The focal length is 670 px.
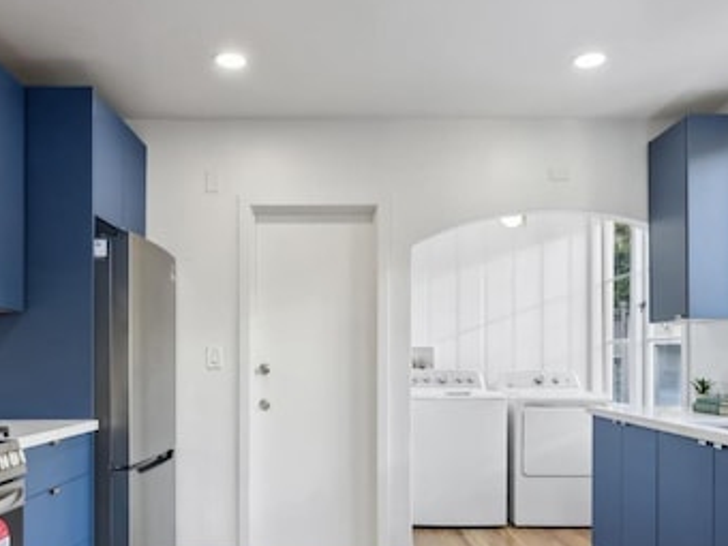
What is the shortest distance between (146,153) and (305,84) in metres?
1.05

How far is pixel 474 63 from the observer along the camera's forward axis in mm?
3161

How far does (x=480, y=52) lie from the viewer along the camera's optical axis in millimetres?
3053

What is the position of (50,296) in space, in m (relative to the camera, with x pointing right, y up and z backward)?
(-1.36, -0.11, -2.86)

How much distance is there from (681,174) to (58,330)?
310 centimetres

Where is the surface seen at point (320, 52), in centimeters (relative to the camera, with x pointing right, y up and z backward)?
(-20, 95, -303)

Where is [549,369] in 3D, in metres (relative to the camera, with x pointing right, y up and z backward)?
(1.49, -0.79, -5.43)

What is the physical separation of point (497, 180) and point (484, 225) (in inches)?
69.1

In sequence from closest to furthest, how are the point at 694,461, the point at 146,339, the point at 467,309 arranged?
the point at 694,461 → the point at 146,339 → the point at 467,309

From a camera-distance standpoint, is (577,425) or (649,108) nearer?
(649,108)

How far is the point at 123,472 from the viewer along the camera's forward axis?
2860mm

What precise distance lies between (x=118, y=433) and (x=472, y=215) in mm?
2212

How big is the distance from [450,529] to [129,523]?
227 centimetres

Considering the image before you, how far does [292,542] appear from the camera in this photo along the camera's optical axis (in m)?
3.69

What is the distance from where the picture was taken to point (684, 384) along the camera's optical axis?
3.84 meters

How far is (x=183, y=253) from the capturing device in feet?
12.3

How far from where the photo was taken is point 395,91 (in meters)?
3.47

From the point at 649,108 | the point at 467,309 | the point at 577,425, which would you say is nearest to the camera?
the point at 649,108

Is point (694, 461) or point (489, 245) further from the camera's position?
point (489, 245)

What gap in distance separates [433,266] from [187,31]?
3.22 metres

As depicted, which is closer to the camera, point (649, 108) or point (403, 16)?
point (403, 16)

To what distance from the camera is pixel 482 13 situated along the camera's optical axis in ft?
8.91

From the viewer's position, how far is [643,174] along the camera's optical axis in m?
3.94
